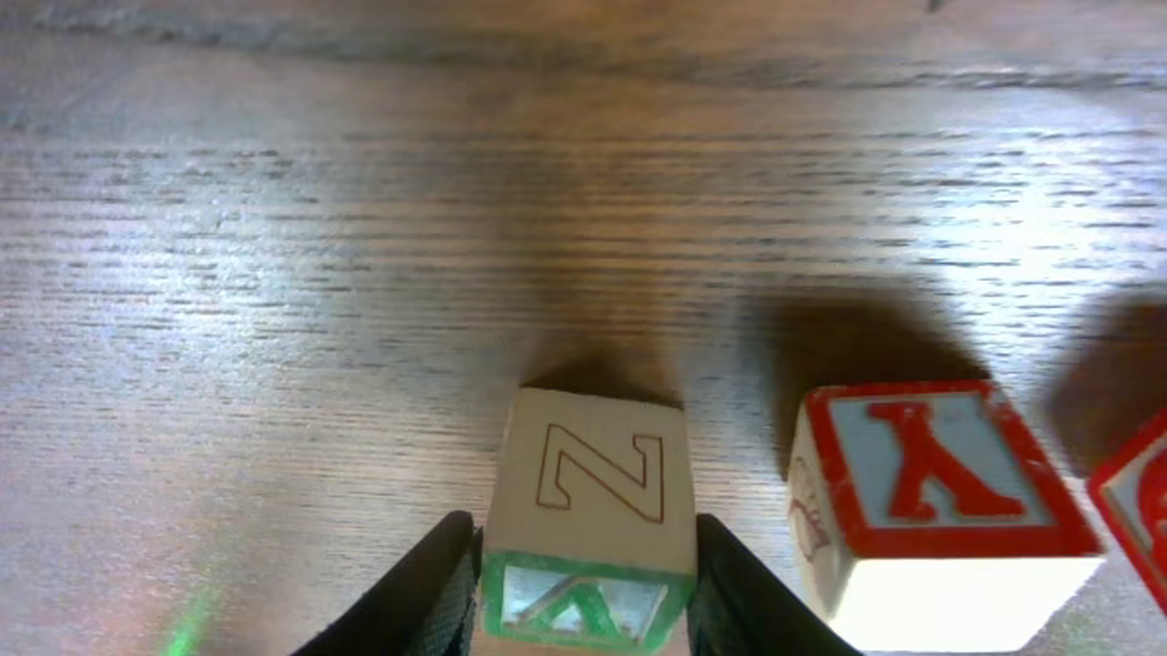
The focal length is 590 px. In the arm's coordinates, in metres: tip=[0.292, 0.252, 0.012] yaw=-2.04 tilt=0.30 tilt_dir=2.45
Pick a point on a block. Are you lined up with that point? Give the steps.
Block: at (589, 547)
Spot straight below the gripper: (577, 543)
Gap right in the picture ≈ 0.003 m
Gap up in the picture ≈ 0.015 m
Picture right, in the arm's axes = (cos(yaw), sin(yaw)) = (cos(-2.04), sin(-2.04)) = (-0.452, -0.892)
Picture up, in the arm's axes = (-sin(yaw), cos(yaw)) = (0.892, -0.452)
Move = gap right · picture right + gap up · picture up = 0.003 · (-0.452, -0.892) + 0.015 · (0.892, -0.452) = (0.012, -0.009) m
Target = tip + move = (0.292, 0.252) + (0.012, -0.009) = (0.304, 0.243) m
Length of the move = √(0.012² + (-0.009)²) = 0.015 m
Lined up (within 0.02 m)? 0.015 < 0.02, so yes
